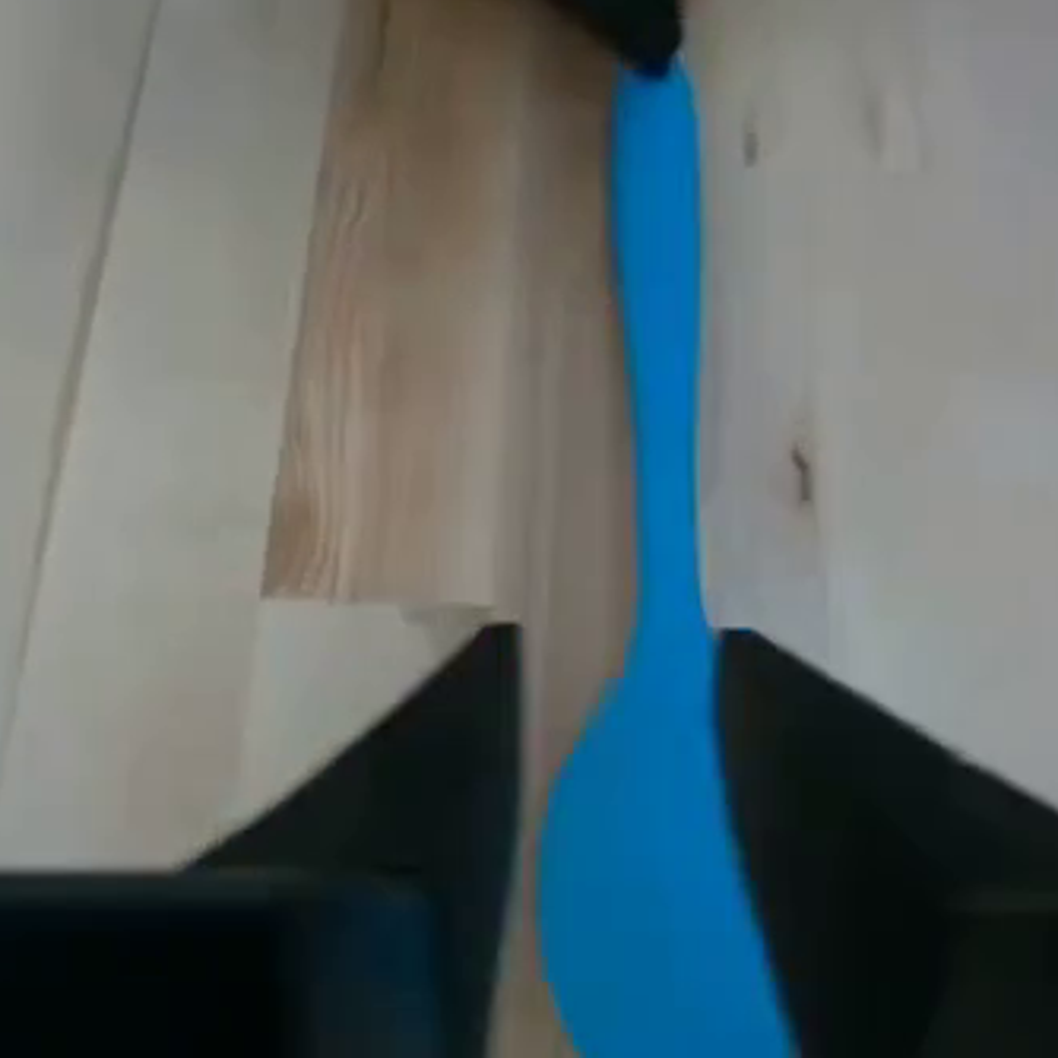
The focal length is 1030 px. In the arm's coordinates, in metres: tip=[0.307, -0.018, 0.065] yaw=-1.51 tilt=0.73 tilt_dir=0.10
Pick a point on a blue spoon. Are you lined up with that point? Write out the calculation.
Blue spoon: at (619, 869)
Where the gripper would land if it went straight down: (598, 755)
Error right in the image ≈ 0.003 m
Error up in the image ≈ -0.019 m
Image right, in the arm's axes = (cos(yaw), sin(yaw)) = (cos(-1.51), sin(-1.51)) = (0.061, -0.998)
Image up, in the arm's axes = (-sin(yaw), cos(yaw)) = (0.998, 0.061)
Move = error right · image right + error up · image up = 0.003 · (0.061, -0.998) + (-0.019) · (0.998, 0.061) = (-0.019, -0.004) m
Goal = tip + move = (0.307, -0.018) + (-0.019, -0.004) = (0.288, -0.022) m
Length of the move = √((-0.019)² + (-0.004)²) = 0.019 m
Lined up (within 0.02 m)? 0.019 < 0.02, so yes
